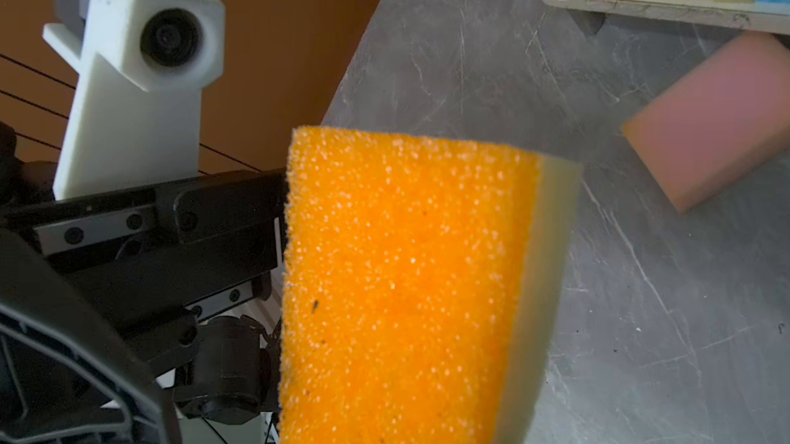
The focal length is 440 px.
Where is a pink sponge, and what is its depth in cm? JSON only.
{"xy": [752, 99], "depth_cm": 27.3}
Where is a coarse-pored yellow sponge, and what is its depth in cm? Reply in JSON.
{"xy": [428, 224], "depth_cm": 8.5}
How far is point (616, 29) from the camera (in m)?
0.38
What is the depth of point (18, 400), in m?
0.13
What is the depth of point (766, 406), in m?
0.26
